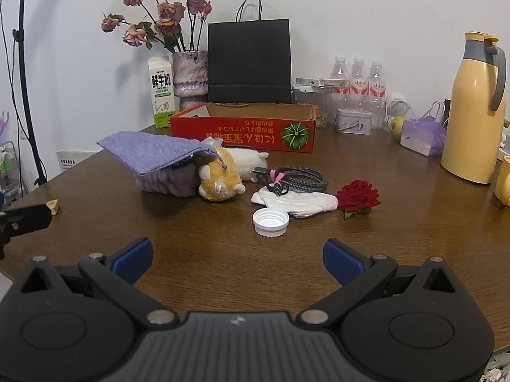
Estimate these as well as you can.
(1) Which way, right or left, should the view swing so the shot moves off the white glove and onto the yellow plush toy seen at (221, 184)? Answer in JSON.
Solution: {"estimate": "left"}
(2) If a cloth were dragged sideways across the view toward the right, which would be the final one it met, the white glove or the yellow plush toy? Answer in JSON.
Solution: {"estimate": "the white glove"}
